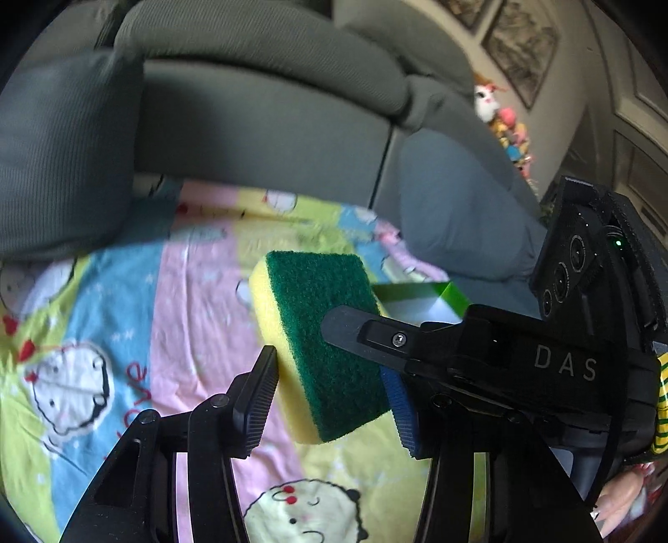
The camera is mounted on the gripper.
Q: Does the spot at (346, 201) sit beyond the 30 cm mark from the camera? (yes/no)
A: Yes.
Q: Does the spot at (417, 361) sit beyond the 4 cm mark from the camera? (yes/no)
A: Yes.
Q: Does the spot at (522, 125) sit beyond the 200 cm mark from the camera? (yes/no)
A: No.
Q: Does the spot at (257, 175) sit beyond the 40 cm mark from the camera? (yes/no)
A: Yes.
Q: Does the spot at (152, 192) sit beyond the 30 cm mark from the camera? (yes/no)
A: Yes.
